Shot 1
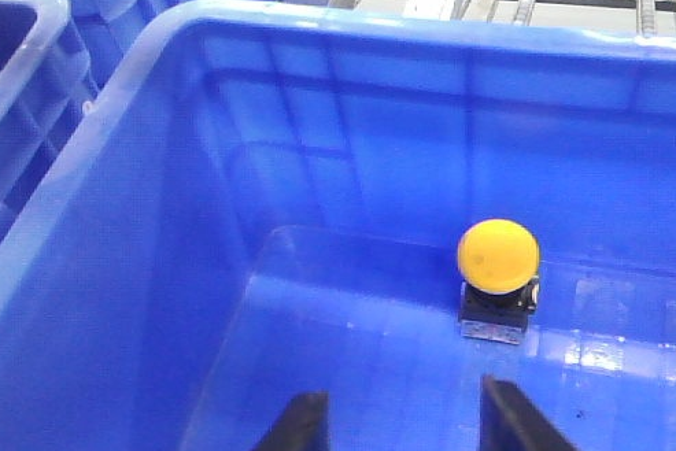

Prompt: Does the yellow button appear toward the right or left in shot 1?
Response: right

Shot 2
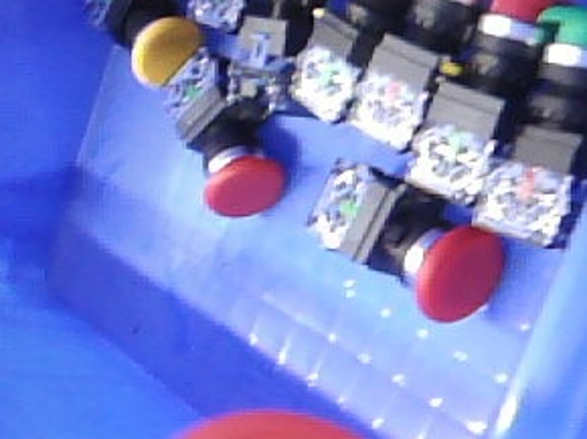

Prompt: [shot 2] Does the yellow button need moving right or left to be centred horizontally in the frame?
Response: right

